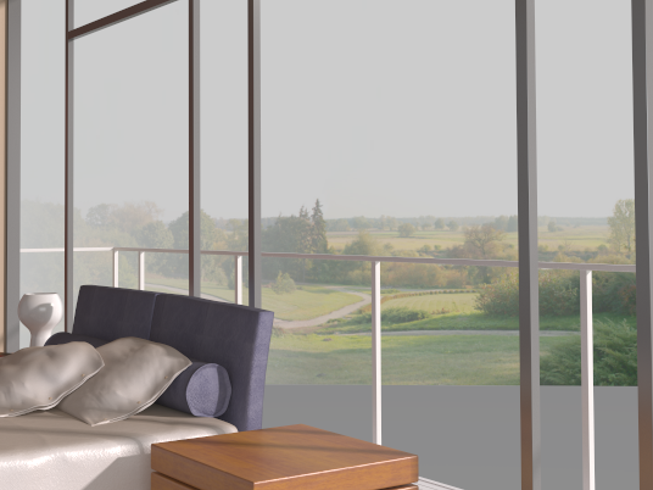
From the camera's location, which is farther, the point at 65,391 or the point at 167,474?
the point at 65,391

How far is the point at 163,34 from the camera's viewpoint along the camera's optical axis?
24341 mm

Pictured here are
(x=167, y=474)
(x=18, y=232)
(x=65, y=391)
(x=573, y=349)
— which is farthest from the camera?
(x=573, y=349)

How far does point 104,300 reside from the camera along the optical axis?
494 cm

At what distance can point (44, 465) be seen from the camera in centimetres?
331

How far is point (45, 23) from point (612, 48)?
12783 millimetres

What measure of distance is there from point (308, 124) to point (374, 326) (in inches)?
752

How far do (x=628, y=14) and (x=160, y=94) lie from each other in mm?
10567

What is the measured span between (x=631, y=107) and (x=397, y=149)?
519 cm

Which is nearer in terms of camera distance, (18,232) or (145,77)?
(18,232)

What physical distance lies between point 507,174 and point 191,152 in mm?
19196

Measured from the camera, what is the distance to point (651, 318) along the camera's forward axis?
9.78 ft

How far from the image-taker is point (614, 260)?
2357 cm

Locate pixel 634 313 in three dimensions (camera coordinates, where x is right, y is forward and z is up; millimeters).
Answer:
(6689, 23554, -1488)

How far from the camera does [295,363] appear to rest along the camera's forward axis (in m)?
24.2

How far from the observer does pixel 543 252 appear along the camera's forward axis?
2370 centimetres

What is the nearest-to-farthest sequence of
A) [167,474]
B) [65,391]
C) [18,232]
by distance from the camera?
[167,474]
[65,391]
[18,232]

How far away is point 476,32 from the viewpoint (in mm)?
23712

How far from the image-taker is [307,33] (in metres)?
24.0

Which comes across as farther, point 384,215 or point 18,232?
point 384,215

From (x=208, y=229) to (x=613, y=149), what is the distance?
9.13 metres

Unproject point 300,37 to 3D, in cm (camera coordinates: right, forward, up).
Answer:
(-59, 2408, 467)

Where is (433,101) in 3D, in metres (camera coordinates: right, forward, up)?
(2.37, 23.83, 3.18)
